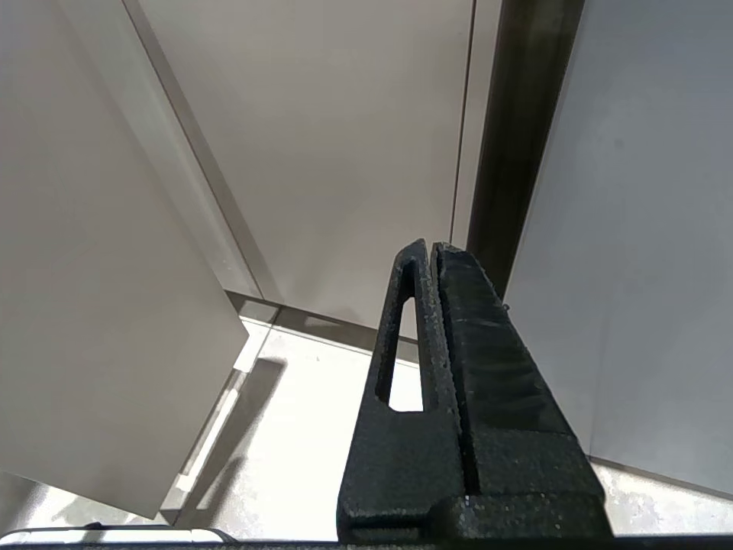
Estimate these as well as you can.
How far is the cabinet doors at (333, 137) from me, looking through this camera? (Unit: centimetres) No need to be exact.
48 centimeters
How far is the surface at (17, 429) from me, looking through this camera? (Unit: centimetres) No need to be exact.
45 centimeters
How far is the surface at (310, 467) from me, looking through this camera? (Unit: centimetres) No need to be exact.
80 centimeters
How far is the surface at (243, 72) from me, looking through this camera? (Unit: centimetres) No need to be exact.
46 centimeters
How far is the surface at (294, 509) from me, looking through this camera? (Unit: centimetres) No need to be exact.
77 centimeters
